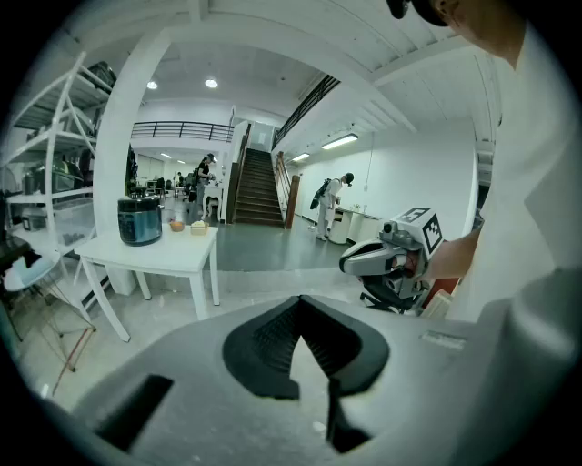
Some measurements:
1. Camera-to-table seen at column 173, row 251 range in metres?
0.56 m
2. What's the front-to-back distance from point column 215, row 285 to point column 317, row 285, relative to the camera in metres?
0.64 m
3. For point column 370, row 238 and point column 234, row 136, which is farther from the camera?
Point column 234, row 136
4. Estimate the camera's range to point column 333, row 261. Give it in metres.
2.00 m
